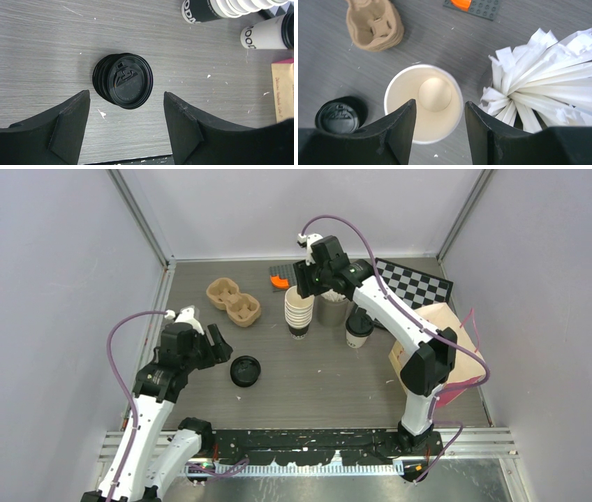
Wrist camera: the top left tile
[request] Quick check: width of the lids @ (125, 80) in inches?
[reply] Roughly 4.3 inches
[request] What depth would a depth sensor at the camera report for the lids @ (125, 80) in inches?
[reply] Roughly 11.4 inches
